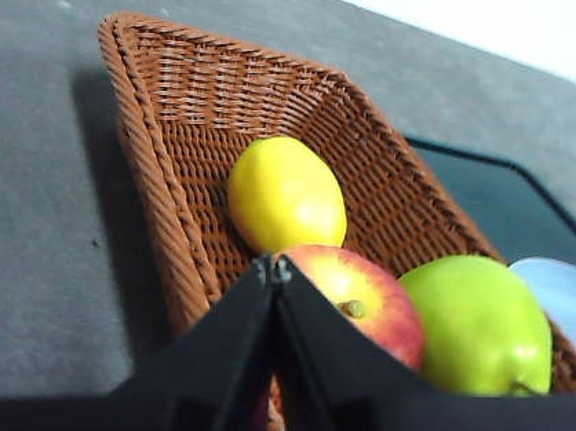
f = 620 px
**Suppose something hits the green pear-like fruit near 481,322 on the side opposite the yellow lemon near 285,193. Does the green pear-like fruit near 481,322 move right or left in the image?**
left

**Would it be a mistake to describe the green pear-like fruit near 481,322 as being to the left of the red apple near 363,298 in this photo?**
yes

